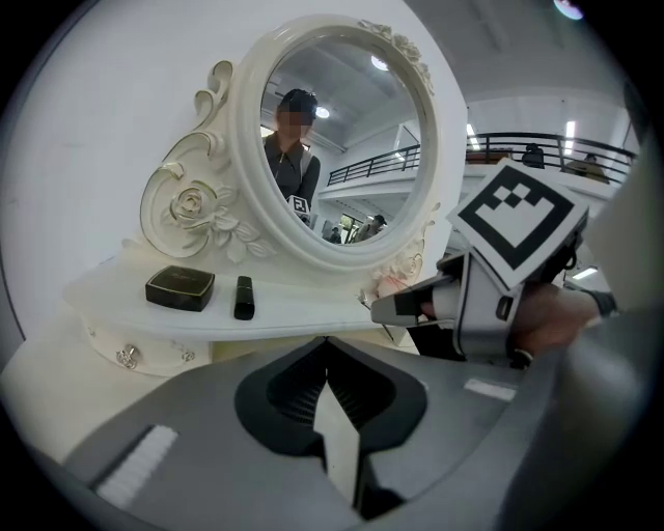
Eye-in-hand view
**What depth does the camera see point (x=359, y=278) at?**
About 36.5 cm from the camera.

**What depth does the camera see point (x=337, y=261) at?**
About 30.0 cm from the camera.

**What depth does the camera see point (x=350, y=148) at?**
About 470.2 cm from the camera.

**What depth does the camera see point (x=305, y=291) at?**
About 28.6 cm from the camera.

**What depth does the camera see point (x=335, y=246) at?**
About 29.3 cm from the camera.

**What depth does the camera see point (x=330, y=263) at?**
About 29.6 cm from the camera.

